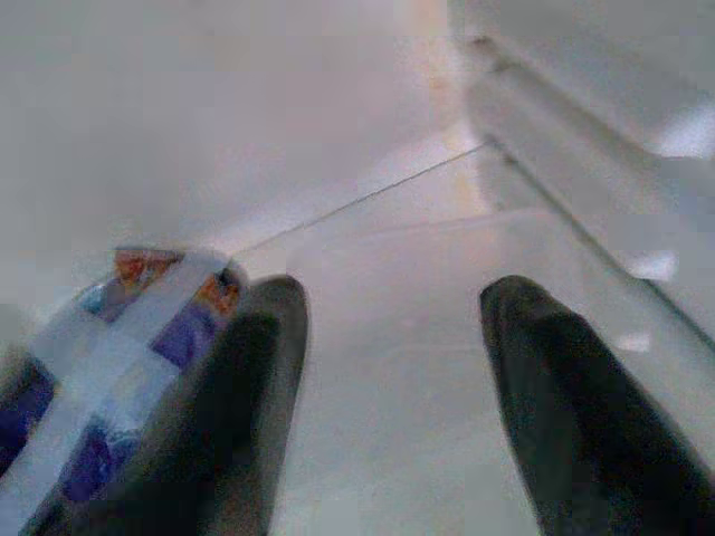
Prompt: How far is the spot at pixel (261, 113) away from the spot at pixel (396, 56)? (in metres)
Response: 0.072 m

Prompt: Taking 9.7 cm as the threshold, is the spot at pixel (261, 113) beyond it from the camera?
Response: yes

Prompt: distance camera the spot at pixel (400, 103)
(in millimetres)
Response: 241 mm

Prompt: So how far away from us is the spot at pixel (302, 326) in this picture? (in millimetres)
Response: 89 mm

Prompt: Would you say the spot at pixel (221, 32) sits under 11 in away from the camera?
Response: yes

